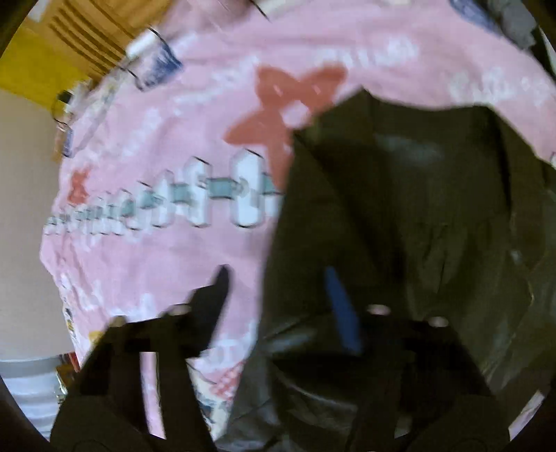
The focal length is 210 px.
The 3D distance between the point at <265, 213> and the point at <162, 143> comes to 236 millimetres.
The vector from the point at <201, 393> to the point at <185, 116> has a length of 445 millimetres.
As far as I can tell, the point at <240, 336> is 234 millimetres from the camera.
